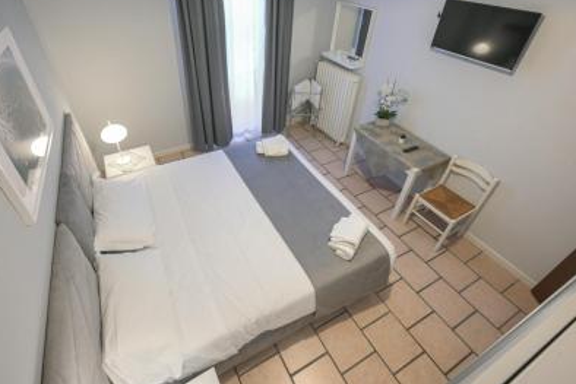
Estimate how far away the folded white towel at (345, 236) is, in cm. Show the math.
Opposite edges: (359, 215), (337, 256)
Physical span ≈ 29.6 cm
Apparent span = √((359 − 337)² + (256 − 215)²) = 47 px
Focal length ≈ 290 px
Distance from the camera = focal length × physical span / apparent span = 290 × 29.6 / 47 = 182.6 cm
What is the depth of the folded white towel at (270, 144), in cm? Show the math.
Opposite edges: (255, 145), (289, 145)
Physical span ≈ 30.6 cm
Apparent span = 289 − 255 = 34 px
Distance from the camera = focal length × physical span / apparent span = 290 × 30.6 / 34 = 261.0 cm
